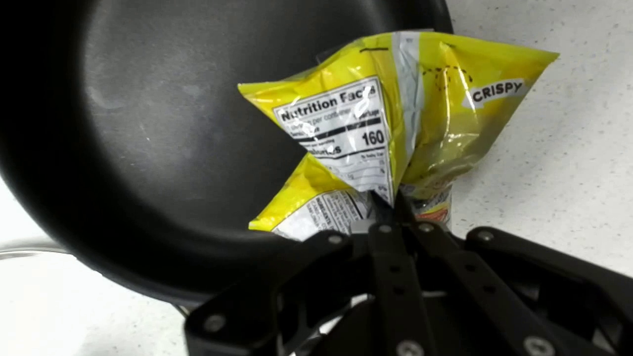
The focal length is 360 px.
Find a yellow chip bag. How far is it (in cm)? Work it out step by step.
Location: (390, 118)
Edge pixels: (389, 33), (411, 197)
Size in the image = sqrt((411 - 389)^2 + (197 - 33)^2) = 165 px
Physical size: about 7.0 cm
Distance = focal length * physical size / size in the image = 360 * 7.0 / 165 = 15.3 cm
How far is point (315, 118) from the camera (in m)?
0.150
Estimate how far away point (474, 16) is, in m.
0.260
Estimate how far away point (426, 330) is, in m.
0.074
